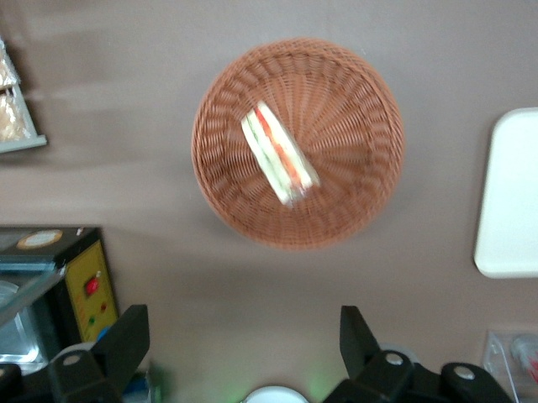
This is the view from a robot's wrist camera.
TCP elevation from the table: 37.2 cm.
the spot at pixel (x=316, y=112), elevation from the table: 1.5 cm.
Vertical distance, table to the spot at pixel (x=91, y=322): 8.6 cm.
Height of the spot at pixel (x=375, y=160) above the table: 2.8 cm.
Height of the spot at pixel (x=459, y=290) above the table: 0.0 cm.
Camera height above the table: 50.8 cm.
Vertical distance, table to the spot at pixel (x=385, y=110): 5.4 cm.
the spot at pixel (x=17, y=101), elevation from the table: 3.2 cm.
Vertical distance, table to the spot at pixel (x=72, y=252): 8.4 cm.
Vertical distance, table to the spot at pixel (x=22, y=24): 0.0 cm.
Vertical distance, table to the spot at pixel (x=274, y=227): 3.2 cm.
